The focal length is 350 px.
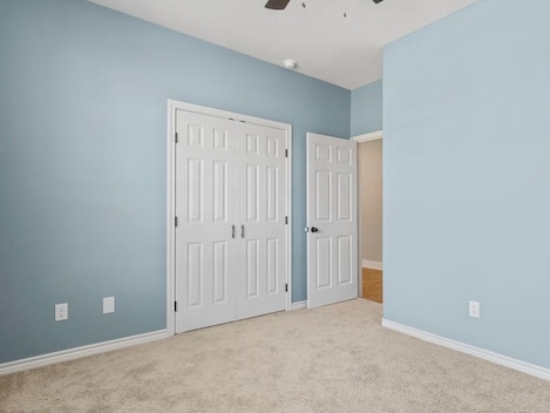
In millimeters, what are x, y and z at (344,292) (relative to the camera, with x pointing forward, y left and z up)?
(4231, -865, -1060)

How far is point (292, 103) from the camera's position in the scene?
3.96m

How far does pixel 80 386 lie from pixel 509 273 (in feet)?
9.70

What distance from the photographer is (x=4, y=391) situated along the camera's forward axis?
2.26 metres

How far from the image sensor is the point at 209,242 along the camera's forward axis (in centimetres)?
336

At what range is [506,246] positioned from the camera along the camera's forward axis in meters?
2.38

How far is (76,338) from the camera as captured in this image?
275 centimetres

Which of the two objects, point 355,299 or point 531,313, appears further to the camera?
point 355,299

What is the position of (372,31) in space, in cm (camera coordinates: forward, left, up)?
(303, -88, 158)

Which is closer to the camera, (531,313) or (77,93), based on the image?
(531,313)

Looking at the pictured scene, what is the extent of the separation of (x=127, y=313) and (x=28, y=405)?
911 millimetres

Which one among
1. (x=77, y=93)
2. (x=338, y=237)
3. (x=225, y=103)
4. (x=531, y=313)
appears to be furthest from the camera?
(x=338, y=237)

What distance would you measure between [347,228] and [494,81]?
2.33 meters

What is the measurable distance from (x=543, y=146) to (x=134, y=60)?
10.5 ft

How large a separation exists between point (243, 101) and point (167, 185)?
1.20m

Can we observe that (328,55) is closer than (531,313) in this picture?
No

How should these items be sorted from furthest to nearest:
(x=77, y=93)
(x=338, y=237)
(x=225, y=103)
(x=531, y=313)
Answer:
1. (x=338, y=237)
2. (x=225, y=103)
3. (x=77, y=93)
4. (x=531, y=313)

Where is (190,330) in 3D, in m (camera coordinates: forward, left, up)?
(3.24, 0.75, -1.12)

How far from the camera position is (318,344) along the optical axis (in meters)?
2.85

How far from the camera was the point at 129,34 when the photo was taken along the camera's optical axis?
297 cm

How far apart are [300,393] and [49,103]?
2652mm

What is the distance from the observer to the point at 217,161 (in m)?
3.40

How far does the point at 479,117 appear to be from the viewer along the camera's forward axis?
2536 mm
